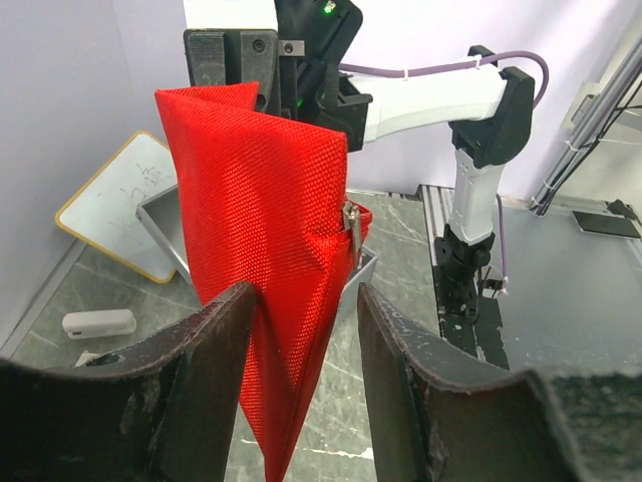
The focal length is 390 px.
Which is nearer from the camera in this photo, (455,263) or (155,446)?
(155,446)

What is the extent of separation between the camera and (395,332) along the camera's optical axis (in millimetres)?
101

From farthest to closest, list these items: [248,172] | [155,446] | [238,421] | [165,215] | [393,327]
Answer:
[165,215]
[238,421]
[248,172]
[393,327]
[155,446]

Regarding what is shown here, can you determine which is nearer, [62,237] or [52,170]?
[52,170]

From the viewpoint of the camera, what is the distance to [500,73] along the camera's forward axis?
0.436 m

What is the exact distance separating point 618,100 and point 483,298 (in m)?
0.472

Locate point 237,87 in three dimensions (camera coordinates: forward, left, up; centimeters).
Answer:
(21.7, 4.6, 8.6)

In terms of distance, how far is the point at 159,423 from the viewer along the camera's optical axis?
72 millimetres

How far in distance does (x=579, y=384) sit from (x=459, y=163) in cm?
57.9

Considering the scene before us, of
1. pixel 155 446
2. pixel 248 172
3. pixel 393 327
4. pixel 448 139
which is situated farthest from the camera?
pixel 448 139

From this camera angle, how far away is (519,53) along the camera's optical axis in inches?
17.70

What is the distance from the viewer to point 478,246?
69.0 centimetres

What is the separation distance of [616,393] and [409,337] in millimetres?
62

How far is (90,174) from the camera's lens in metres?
0.806

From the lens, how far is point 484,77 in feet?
1.403

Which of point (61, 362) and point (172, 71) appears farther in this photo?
point (172, 71)

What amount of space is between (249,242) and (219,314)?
0.048 metres

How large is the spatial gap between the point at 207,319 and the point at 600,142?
3.566 feet

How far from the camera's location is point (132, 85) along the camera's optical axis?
0.885m

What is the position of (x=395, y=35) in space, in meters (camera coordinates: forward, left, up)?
(0.761, -0.148, 0.406)

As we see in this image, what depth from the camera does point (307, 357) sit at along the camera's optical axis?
0.145 meters

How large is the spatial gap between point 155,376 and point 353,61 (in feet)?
2.752

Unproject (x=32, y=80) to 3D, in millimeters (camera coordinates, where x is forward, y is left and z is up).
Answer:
(617, 457, 258)
